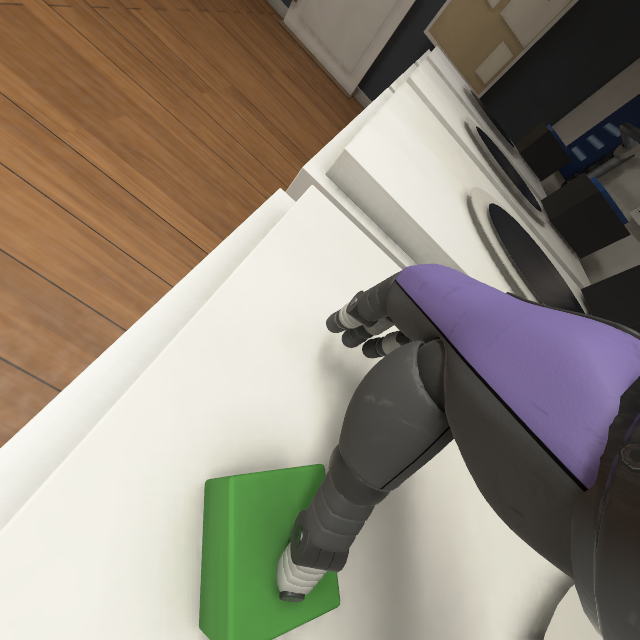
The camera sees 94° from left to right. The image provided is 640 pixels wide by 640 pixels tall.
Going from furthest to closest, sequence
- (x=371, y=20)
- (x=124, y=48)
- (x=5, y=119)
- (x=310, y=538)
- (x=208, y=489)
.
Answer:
(x=371, y=20) > (x=124, y=48) > (x=5, y=119) > (x=208, y=489) > (x=310, y=538)

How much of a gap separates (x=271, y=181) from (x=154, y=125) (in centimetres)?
63.2

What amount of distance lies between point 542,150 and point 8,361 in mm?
3086

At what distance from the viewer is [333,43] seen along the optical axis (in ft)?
10.010

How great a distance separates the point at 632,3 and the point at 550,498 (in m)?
4.405

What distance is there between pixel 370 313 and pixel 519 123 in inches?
167.70

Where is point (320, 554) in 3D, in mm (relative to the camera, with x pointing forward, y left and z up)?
(103, 0, -81)

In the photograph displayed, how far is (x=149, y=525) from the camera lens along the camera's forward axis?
12.9 cm

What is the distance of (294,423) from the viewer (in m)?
0.191

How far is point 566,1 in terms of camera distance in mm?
2423

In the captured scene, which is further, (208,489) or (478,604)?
(478,604)

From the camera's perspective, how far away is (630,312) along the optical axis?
900 mm

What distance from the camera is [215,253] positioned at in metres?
0.274

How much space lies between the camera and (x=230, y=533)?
4.54 inches

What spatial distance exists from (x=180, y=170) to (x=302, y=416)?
5.209 ft

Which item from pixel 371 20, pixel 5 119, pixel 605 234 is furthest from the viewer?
pixel 371 20

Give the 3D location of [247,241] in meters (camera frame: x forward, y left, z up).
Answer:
(0.304, 0.074, 0.080)

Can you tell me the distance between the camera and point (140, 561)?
123mm

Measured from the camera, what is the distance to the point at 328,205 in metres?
0.330

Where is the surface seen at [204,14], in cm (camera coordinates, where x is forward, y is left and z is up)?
(220.0, 85.7, 226.6)

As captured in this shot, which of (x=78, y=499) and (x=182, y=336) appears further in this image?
(x=182, y=336)

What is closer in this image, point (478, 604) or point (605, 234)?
point (478, 604)

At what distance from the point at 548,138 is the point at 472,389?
2871 mm
